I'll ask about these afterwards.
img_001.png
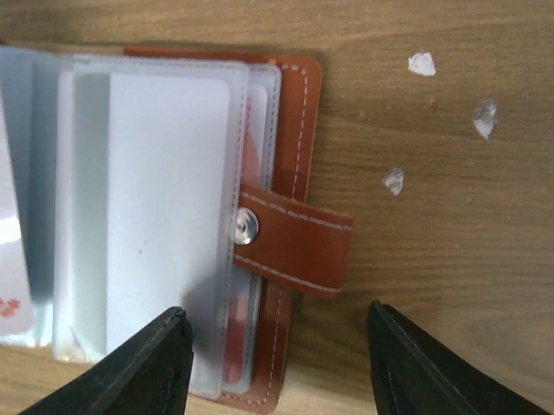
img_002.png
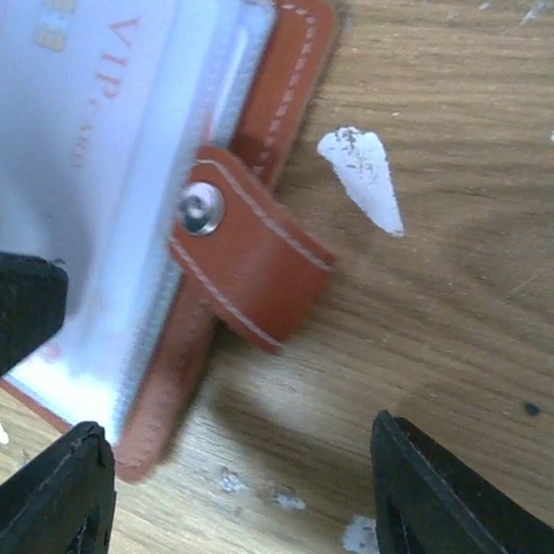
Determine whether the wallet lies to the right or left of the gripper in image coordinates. left
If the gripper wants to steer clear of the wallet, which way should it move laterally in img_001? right
